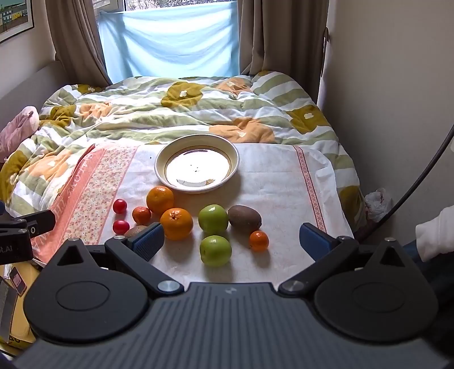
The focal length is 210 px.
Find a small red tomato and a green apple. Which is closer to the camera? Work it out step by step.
Small red tomato: pixel (120, 205), depth: about 41.4 cm
Green apple: pixel (215, 249), depth: about 32.4 cm
Comparison: 32.4 < 41.4
Closer to the camera: green apple
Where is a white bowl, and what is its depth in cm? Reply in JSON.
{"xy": [196, 163], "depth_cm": 52.7}
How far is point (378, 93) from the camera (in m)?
0.775
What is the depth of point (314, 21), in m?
1.107
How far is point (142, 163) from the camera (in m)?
0.540
